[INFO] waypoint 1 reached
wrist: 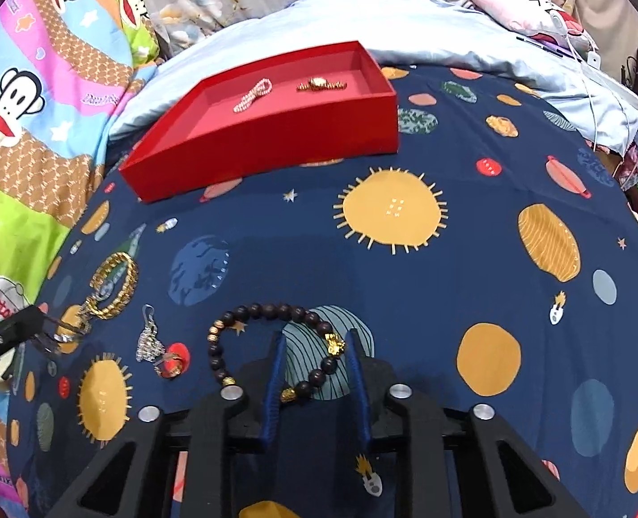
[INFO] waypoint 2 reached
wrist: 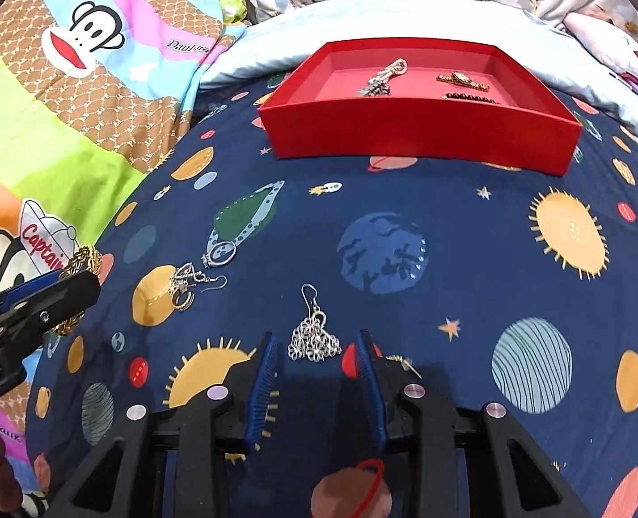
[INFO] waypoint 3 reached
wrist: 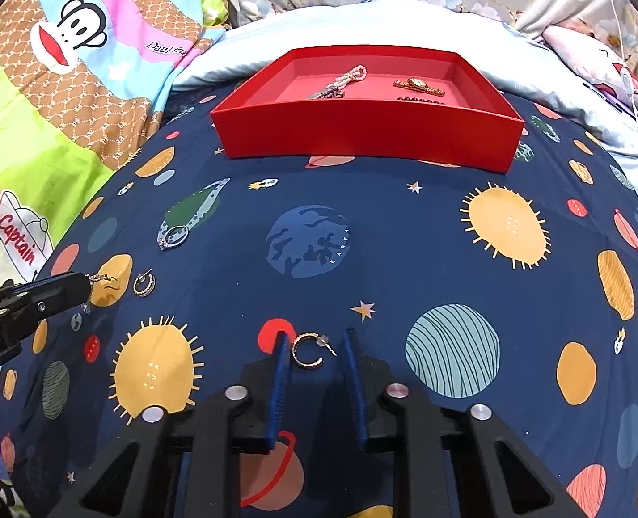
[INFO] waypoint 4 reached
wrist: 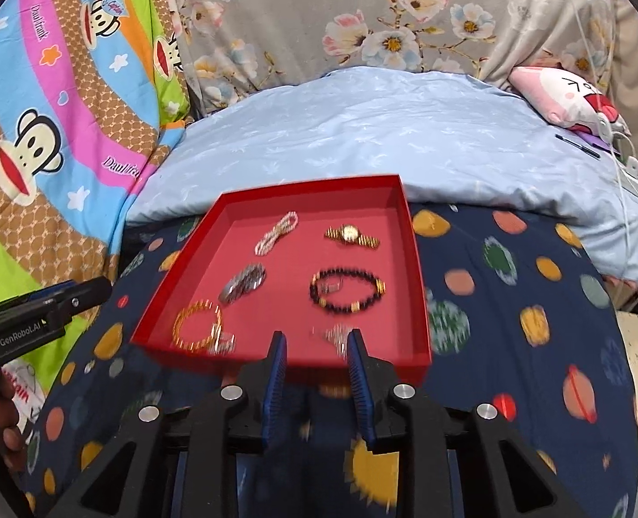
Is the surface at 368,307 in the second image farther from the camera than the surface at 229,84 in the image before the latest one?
No.
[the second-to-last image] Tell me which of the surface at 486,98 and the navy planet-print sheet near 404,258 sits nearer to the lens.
navy planet-print sheet near 404,258
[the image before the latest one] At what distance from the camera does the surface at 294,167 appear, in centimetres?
20.4
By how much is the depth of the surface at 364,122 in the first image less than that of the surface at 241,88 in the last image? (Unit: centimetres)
80.7
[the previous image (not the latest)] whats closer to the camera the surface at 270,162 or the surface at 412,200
surface at 412,200
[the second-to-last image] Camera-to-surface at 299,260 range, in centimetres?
15.5
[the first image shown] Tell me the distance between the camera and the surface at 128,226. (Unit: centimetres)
22.5
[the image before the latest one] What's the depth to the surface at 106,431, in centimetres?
10.2
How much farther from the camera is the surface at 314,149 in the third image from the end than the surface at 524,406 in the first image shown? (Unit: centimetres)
11.5
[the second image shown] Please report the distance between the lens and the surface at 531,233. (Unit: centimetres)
13.0
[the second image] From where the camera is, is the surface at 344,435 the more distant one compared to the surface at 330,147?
No.
